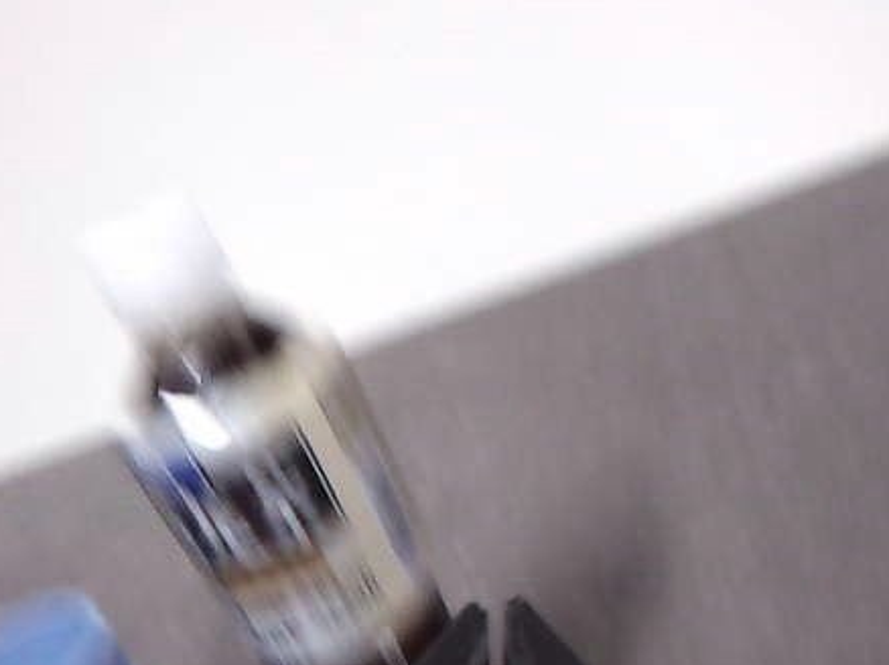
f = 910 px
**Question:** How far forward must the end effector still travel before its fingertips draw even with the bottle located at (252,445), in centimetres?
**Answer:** 9.6

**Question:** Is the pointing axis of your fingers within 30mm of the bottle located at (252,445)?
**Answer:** no

